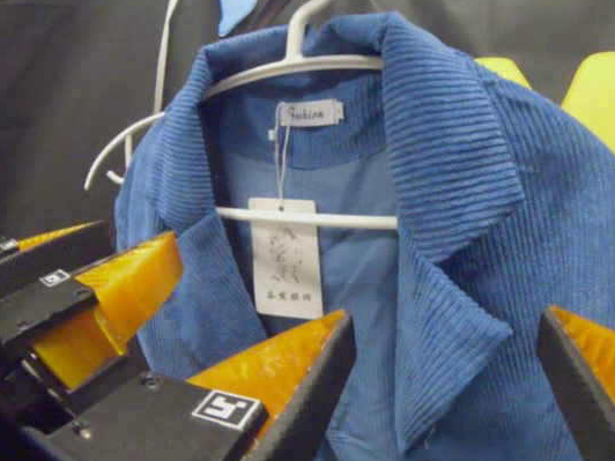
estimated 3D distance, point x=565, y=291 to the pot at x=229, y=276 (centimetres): No pot in view
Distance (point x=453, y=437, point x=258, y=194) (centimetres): 23
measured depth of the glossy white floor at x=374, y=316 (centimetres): Not in the image
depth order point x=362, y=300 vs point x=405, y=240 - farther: point x=362, y=300
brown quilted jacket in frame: No
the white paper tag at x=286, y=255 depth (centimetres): 26
